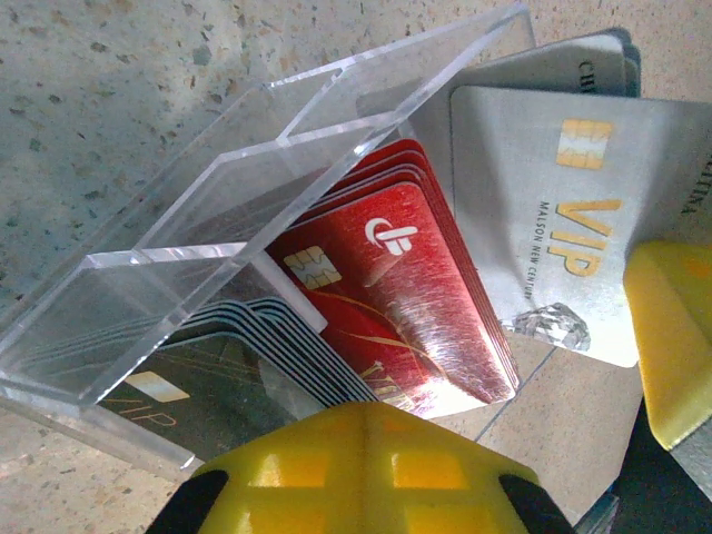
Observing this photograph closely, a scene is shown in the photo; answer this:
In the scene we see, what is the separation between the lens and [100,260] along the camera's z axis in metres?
0.092

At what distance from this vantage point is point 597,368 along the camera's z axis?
406mm

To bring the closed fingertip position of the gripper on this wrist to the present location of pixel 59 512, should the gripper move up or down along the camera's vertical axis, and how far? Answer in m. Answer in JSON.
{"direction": "down", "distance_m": 0.026}

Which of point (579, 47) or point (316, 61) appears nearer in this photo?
point (579, 47)

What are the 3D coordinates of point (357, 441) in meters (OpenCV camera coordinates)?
(0.000, 0.029, 0.072)

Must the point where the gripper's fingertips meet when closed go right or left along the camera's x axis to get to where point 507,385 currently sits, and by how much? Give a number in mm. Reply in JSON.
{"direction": "right", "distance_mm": 41}

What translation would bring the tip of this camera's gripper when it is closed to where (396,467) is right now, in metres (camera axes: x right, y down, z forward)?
(0.005, -0.003, -0.026)

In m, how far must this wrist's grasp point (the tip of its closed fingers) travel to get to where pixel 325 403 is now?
0.009

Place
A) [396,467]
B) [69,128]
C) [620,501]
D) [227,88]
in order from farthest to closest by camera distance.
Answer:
[620,501] > [227,88] > [69,128] > [396,467]

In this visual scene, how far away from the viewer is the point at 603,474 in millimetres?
531

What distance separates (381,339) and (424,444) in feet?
0.113

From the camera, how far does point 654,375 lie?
0.085 m

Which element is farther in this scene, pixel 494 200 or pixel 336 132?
pixel 494 200

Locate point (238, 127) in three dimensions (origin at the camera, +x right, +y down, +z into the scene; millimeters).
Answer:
(-30, -35, 110)

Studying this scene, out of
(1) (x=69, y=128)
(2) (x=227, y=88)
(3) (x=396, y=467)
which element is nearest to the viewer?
(3) (x=396, y=467)

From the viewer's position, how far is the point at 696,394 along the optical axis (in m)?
0.073

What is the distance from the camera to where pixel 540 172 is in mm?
93

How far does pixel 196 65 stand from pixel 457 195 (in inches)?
2.78

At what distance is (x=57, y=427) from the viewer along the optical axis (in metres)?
0.101

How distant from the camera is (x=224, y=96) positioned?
11.0cm

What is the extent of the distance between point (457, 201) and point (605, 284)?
42 millimetres

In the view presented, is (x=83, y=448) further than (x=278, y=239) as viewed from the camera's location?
Yes

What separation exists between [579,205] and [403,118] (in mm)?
48

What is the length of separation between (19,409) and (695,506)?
0.764m

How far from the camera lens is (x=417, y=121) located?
95 millimetres

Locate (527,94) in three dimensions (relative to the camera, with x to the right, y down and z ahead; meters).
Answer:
(0.032, -0.033, 0.081)
